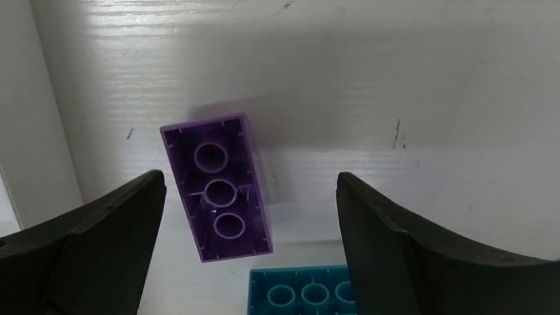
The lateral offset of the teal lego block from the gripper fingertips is 2.3 centimetres to the right.
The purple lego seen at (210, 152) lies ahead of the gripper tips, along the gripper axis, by 0.6 centimetres.
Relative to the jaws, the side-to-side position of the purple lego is 1.5 centimetres to the left.
